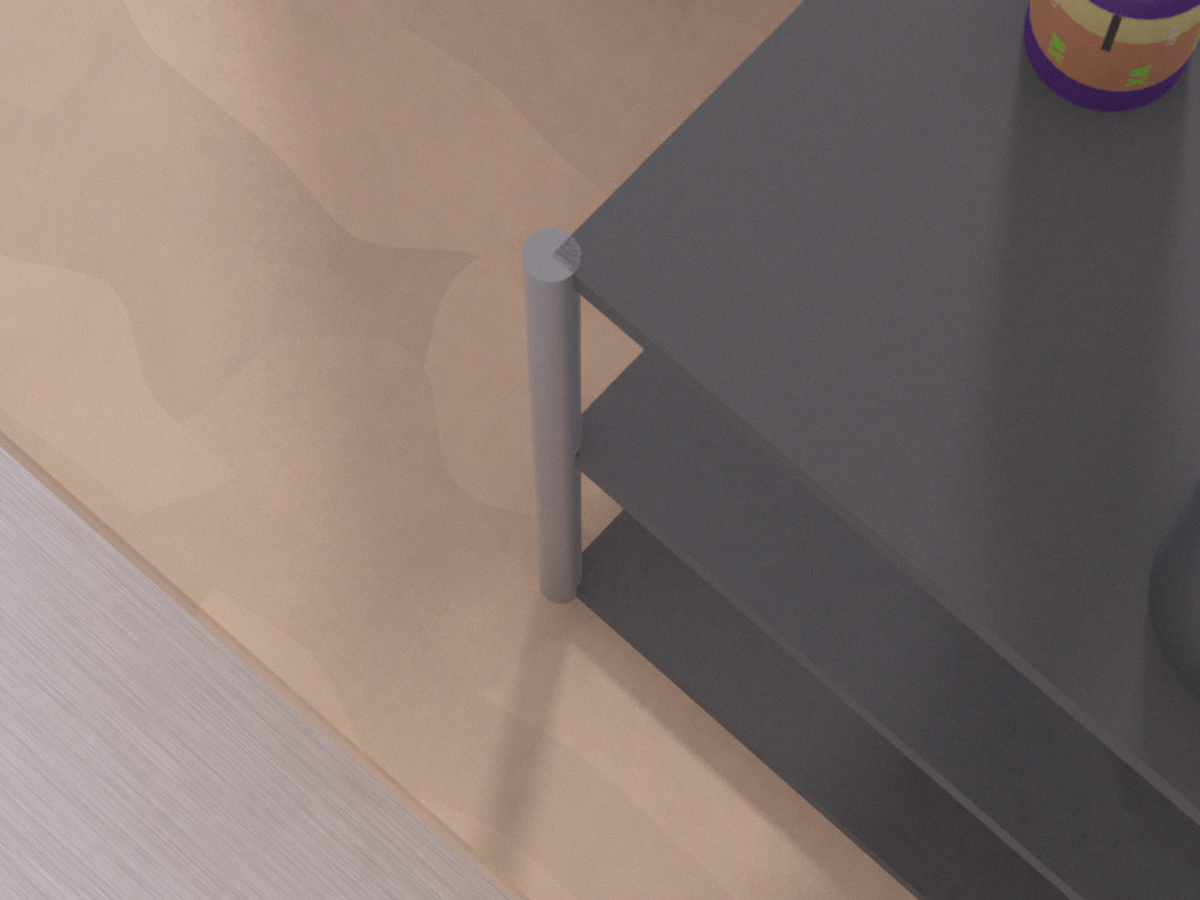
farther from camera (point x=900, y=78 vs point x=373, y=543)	point x=373, y=543
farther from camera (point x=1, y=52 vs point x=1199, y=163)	point x=1, y=52
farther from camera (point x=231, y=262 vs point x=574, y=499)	point x=231, y=262
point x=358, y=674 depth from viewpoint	1.23 metres
